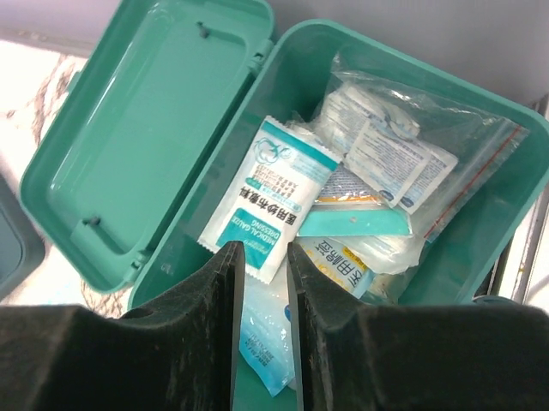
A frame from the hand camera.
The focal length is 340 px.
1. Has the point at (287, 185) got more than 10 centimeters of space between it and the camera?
yes
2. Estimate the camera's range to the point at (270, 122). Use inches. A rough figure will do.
9 inches
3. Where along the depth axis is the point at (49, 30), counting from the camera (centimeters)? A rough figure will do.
40 centimeters
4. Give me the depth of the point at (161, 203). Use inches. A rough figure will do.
9 inches
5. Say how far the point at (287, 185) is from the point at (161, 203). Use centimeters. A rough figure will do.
8 centimeters
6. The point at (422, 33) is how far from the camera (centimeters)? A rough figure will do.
25 centimeters
